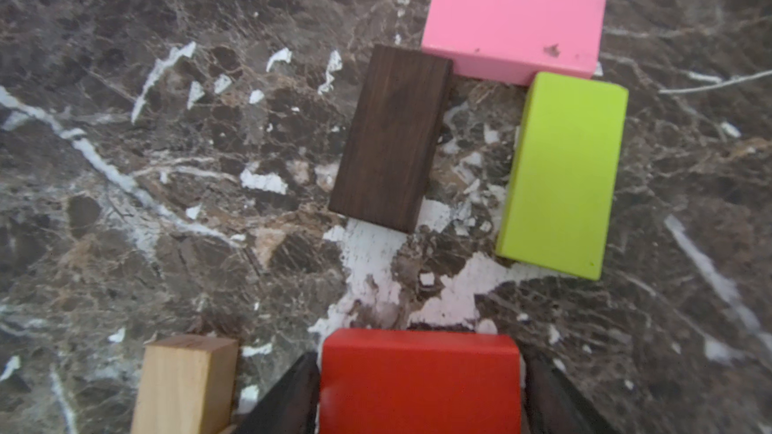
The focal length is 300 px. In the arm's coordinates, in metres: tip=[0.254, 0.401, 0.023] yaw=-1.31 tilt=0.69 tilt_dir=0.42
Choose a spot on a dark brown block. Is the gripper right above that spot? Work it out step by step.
Dark brown block: pixel (389, 139)
Spot straight below the gripper: (422, 369)
Gap right in the image ≈ -0.010 m
Gap up in the image ≈ 0.070 m
Image right, in the arm's axes = (cos(yaw), sin(yaw)) = (cos(-1.31), sin(-1.31)) = (0.258, -0.966)
Image up, in the arm's axes = (-sin(yaw), cos(yaw)) = (0.966, 0.258)
Move = gap right × image right + gap up × image up = -0.010 × (0.258, -0.966) + 0.070 × (0.966, 0.258) = (0.065, 0.028) m
Target = tip + move = (0.254, 0.401) + (0.065, 0.028) = (0.319, 0.429) m
Length of the move = √(0.065² + 0.028²) = 0.071 m
Lined up (within 0.02 m)? 0.071 ≥ 0.02, so no
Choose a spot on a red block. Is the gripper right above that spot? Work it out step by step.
Red block: pixel (419, 393)
Spot straight below the gripper: (422, 369)
Gap right in the image ≈ 0.000 m
Gap up in the image ≈ -0.003 m
Image right, in the arm's axes = (cos(yaw), sin(yaw)) = (cos(-1.31), sin(-1.31)) = (0.258, -0.966)
Image up, in the arm's axes = (-sin(yaw), cos(yaw)) = (0.966, 0.258)
Move = gap right × image right + gap up × image up = 0.000 × (0.258, -0.966) + (-0.003) × (0.966, 0.258) = (-0.003, -0.001) m
Target = tip + move = (0.254, 0.401) + (-0.003, -0.001) = (0.251, 0.400) m
Length of the move = √((-0.003)² + (-0.001)²) = 0.003 m
Lined up (within 0.02 m)? 0.003 < 0.02, so yes
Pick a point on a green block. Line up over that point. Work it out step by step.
Green block: pixel (564, 173)
Spot straight below the gripper: (422, 369)
Gap right in the image ≈ 0.047 m
Gap up in the image ≈ 0.058 m
Image right, in the arm's axes = (cos(yaw), sin(yaw)) = (cos(-1.31), sin(-1.31)) = (0.258, -0.966)
Image up, in the arm's axes = (-sin(yaw), cos(yaw)) = (0.966, 0.258)
Move = gap right × image right + gap up × image up = 0.047 × (0.258, -0.966) + 0.058 × (0.966, 0.258) = (0.068, -0.030) m
Target = tip + move = (0.254, 0.401) + (0.068, -0.030) = (0.322, 0.371) m
Length of the move = √(0.068² + (-0.030)²) = 0.074 m
Lined up before moving (within 0.02 m)? 0.074 ≥ 0.02, so no
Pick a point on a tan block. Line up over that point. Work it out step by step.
Tan block: pixel (183, 397)
Spot straight below the gripper: (422, 369)
Gap right in the image ≈ -0.078 m
Gap up in the image ≈ -0.010 m
Image right, in the arm's axes = (cos(yaw), sin(yaw)) = (cos(-1.31), sin(-1.31)) = (0.258, -0.966)
Image up, in the arm's axes = (-sin(yaw), cos(yaw)) = (0.966, 0.258)
Move = gap right × image right + gap up × image up = -0.078 × (0.258, -0.966) + (-0.010) × (0.966, 0.258) = (-0.030, 0.073) m
Target = tip + move = (0.254, 0.401) + (-0.030, 0.073) = (0.224, 0.474) m
Length of the move = √((-0.030)² + 0.073²) = 0.079 m
Lined up before moving (within 0.02 m)? 0.079 ≥ 0.02, so no
